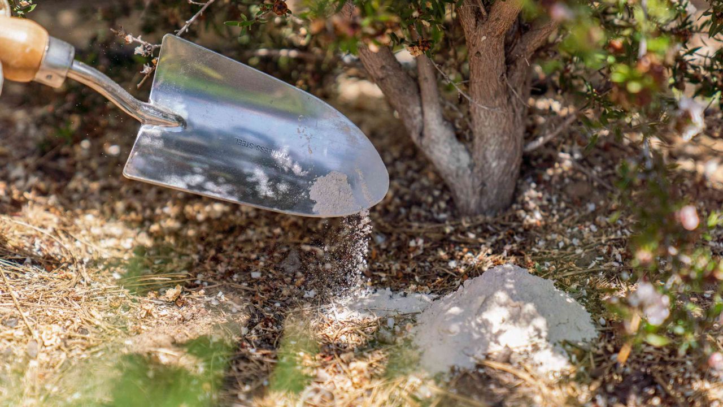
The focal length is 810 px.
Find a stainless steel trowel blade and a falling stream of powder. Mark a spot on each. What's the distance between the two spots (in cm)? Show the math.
Stainless steel trowel blade: pixel (253, 139), depth: about 50.5 cm
Falling stream of powder: pixel (341, 257), depth: about 53.5 cm
Offset across the image: about 9.3 cm
Depth offset = 53.5 - 50.5 = 3.0 cm
Total distance = sqrt(offset across the image^2 + depth offset^2) = sqrt(9.3^2 + 3.0^2) = 9.8 cm
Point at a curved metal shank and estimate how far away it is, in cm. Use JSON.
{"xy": [123, 97], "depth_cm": 47.1}
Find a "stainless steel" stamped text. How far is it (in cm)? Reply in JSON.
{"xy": [262, 148], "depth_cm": 50.4}
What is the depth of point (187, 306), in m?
0.49
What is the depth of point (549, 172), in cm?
58.1
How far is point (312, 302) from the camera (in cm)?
50.5
